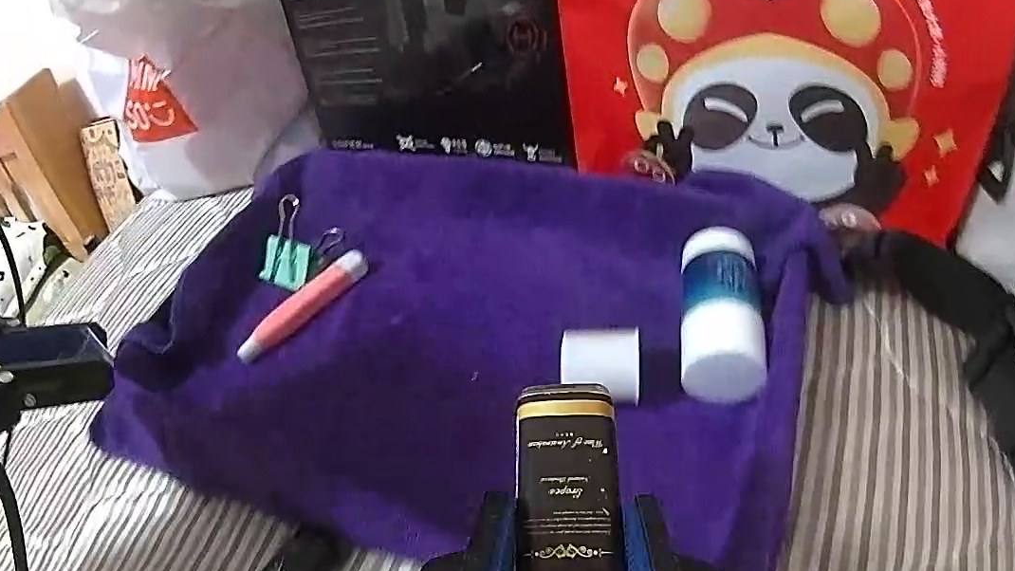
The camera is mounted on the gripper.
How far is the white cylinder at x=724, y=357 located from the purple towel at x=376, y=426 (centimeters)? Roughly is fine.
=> 15cm.
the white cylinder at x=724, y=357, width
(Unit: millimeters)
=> 32mm.
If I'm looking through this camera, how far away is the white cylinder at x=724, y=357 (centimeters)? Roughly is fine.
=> 22cm.
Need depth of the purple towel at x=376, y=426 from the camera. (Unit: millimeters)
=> 251mm.
